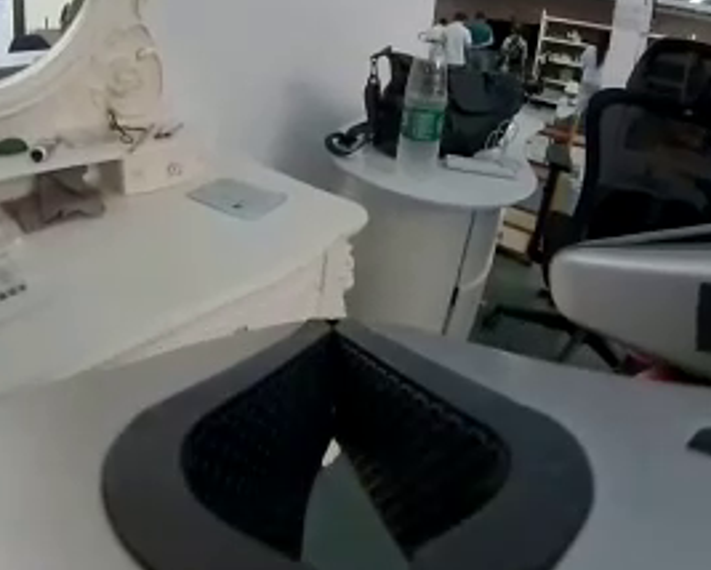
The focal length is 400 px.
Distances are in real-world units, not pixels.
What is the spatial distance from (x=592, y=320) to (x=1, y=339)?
47.3cm

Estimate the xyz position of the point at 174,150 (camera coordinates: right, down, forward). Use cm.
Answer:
(-31.5, -21.6, 62.8)

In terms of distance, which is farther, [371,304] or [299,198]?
[371,304]

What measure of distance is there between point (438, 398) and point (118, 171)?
0.661m

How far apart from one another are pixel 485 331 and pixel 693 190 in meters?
0.930

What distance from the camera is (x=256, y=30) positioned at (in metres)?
0.773

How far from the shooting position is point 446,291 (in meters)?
1.043

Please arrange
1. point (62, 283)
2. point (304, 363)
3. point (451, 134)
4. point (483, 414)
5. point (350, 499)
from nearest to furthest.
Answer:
1. point (483, 414)
2. point (304, 363)
3. point (62, 283)
4. point (451, 134)
5. point (350, 499)

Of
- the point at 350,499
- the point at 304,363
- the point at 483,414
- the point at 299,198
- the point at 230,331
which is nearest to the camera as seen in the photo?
the point at 483,414

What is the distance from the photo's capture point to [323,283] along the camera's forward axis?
716mm

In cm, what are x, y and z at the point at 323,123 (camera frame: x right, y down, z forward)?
(-9.8, -49.1, 117.3)

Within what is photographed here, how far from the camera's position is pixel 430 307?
1070mm

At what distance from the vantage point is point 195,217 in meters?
0.597

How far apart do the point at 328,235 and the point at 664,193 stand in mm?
927

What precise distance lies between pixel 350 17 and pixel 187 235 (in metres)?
0.926

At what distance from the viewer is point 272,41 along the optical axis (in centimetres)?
83.1

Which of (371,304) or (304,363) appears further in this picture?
(371,304)

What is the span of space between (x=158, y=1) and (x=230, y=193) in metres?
0.384

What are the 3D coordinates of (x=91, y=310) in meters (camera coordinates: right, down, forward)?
(-0.282, 0.044, 0.406)

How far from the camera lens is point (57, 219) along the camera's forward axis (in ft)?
1.683

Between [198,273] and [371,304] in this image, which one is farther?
[371,304]

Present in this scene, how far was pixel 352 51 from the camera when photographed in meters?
1.145

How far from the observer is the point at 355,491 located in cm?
109.3
